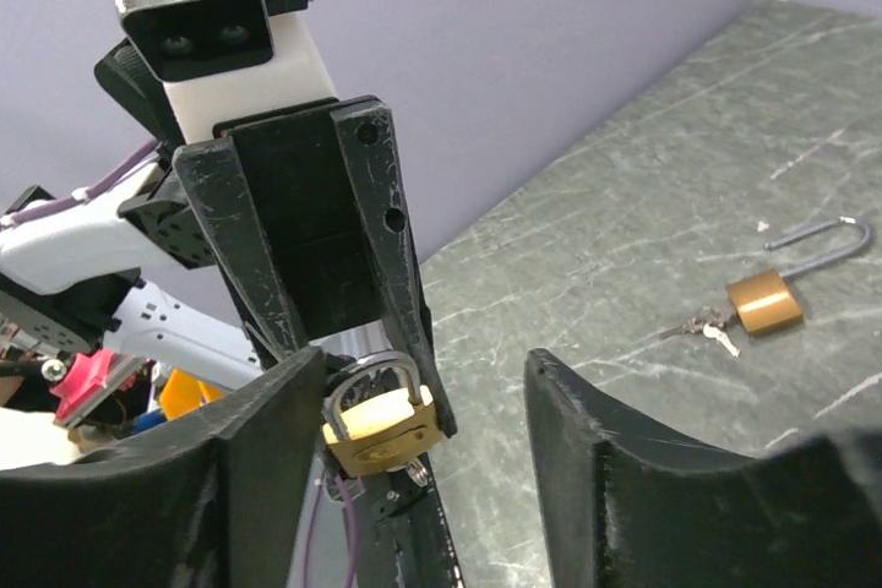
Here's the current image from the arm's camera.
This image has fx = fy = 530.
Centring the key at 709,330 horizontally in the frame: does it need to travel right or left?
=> left
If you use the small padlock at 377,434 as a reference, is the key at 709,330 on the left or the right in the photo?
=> right
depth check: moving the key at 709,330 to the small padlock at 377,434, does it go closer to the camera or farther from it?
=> closer
